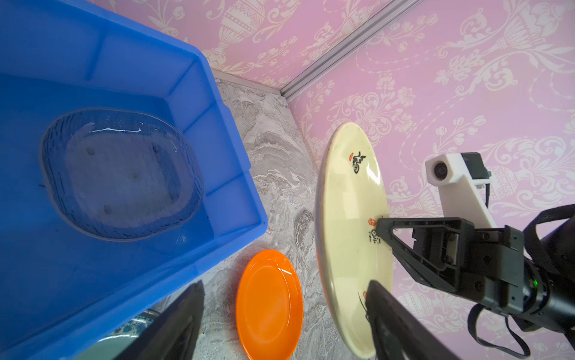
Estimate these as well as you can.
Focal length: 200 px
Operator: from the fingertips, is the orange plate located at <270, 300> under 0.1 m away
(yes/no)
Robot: No.
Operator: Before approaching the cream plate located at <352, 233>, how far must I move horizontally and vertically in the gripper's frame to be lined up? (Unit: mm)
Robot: To line the gripper up with the cream plate located at <352, 233> in its own frame, it should move 56 mm to the right and 28 mm down.
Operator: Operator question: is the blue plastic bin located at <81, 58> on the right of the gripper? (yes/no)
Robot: No.
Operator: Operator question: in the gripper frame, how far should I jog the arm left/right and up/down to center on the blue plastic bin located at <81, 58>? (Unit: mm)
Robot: Move 206 mm to the left and 97 mm up.
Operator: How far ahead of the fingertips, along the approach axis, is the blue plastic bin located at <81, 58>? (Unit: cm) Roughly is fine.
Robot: 17 cm more.
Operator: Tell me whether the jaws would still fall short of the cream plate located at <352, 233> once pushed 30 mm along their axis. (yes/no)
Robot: Yes.
